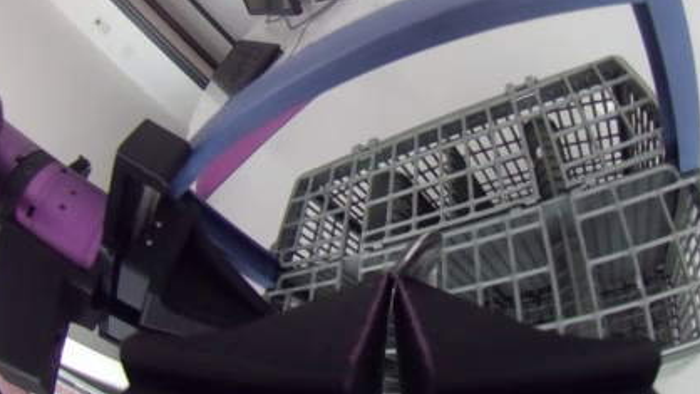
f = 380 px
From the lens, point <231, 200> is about 59 cm away.
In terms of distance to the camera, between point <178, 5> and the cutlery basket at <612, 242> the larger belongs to point <178, 5>.
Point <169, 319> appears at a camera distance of 14 cm.
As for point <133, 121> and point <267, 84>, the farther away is point <133, 121>.
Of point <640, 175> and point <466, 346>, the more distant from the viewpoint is point <640, 175>.
